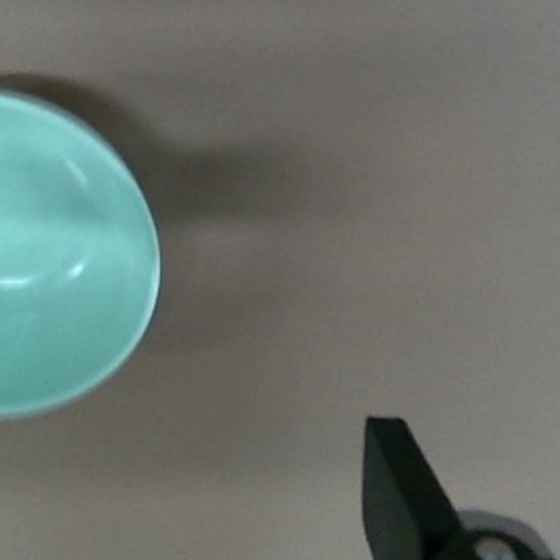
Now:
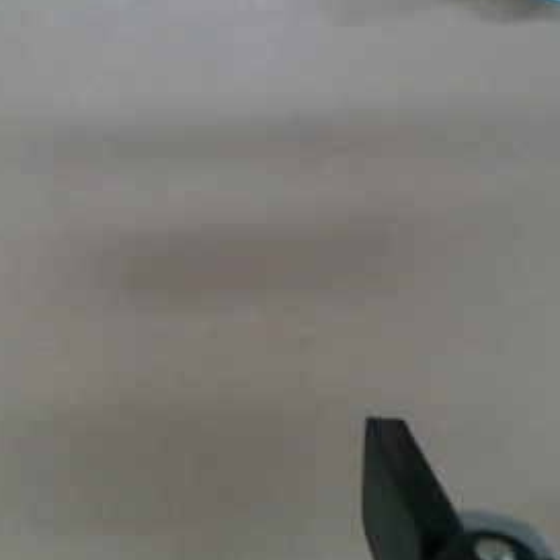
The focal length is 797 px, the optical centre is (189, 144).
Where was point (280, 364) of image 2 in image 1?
[305, 405]
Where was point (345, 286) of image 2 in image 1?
[417, 300]
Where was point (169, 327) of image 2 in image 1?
[138, 354]
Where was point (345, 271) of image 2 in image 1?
[419, 279]
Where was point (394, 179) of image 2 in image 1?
[517, 142]
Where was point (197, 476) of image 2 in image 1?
[175, 545]
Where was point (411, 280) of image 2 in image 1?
[518, 292]
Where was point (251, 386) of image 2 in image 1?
[260, 434]
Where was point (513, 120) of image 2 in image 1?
out of view
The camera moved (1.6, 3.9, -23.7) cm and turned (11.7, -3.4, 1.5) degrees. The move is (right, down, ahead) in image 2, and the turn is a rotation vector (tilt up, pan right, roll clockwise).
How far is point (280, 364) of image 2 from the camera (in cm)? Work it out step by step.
Same point in image 1: (305, 405)
Lens distortion: small
Corrected for the turn = (305, 405) rotated by (-11.7, 3.4, -1.5) degrees = (377, 601)
Parallax in y = 601 - 364 = 237 px
Pixels from centre = 601 - 144 = 457 px
Depth = (focal length * move down - pixels from centre * move ahead) / parallax = (797 * 3.9 - 457 * (-23.7)) / 237 = (3108.3 - (-10830.9)) / 237 = 13939.2 / 237 = 58.8 cm
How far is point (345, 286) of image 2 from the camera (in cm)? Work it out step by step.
Same point in image 1: (417, 300)
Lens distortion: small
Corrected for the turn = (417, 300) rotated by (-11.7, 3.4, -1.5) degrees = (492, 476)
Parallax in y = 476 - 286 = 190 px
Pixels from centre = 476 - 144 = 332 px
Depth = (focal length * move down - pixels from centre * move ahead) / parallax = (797 * 3.9 - 332 * (-23.7)) / 190 = (3108.3 - (-7868.4)) / 190 = 10976.7 / 190 = 57.8 cm
